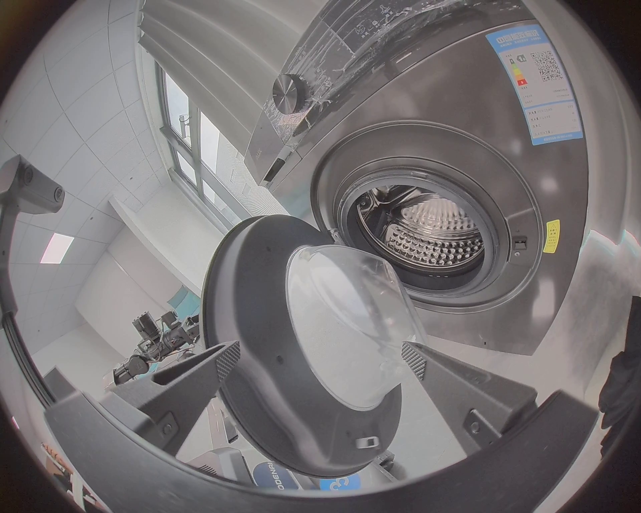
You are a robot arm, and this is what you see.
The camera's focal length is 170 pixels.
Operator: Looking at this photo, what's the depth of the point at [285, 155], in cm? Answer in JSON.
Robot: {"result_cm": 29.9}
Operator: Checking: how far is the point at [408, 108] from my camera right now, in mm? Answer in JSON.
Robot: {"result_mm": 135}
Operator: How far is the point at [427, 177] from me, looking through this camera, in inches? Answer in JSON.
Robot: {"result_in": 7.4}
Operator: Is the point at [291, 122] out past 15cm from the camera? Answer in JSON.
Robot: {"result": true}
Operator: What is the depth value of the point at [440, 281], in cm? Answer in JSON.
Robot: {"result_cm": 35.6}
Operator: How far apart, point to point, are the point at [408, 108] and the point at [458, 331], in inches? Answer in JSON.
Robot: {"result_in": 21.6}
